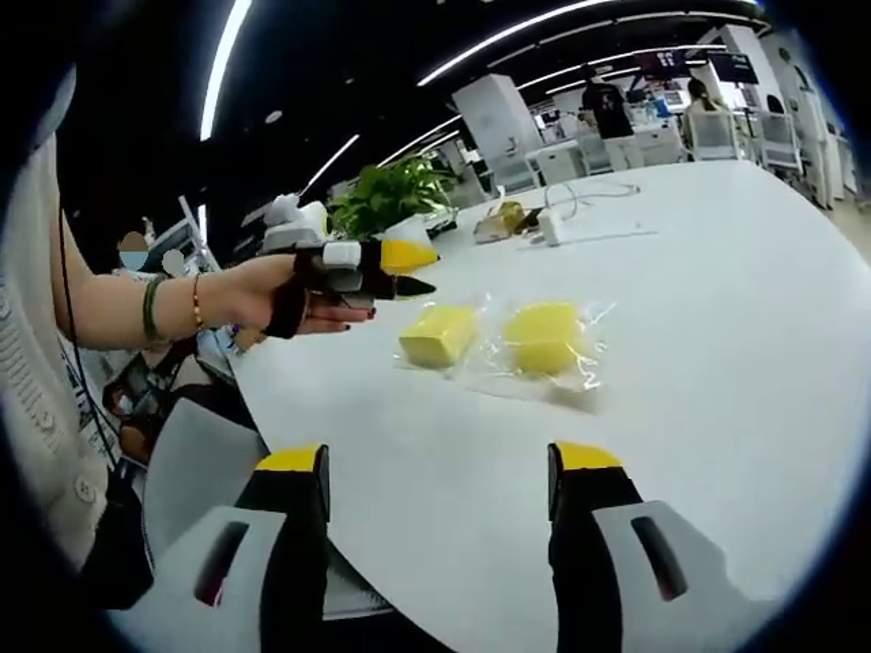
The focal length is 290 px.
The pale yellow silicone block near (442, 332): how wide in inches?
3.7 in
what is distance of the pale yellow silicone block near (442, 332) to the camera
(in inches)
13.6 in
